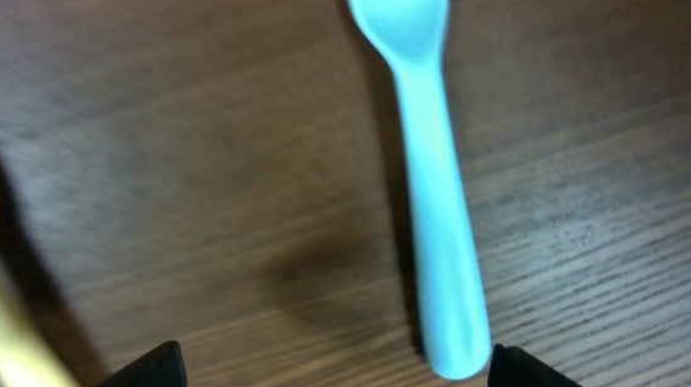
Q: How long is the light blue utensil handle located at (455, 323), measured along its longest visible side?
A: From one end to the other, the light blue utensil handle located at (455, 323) is roughly 0.105 metres.
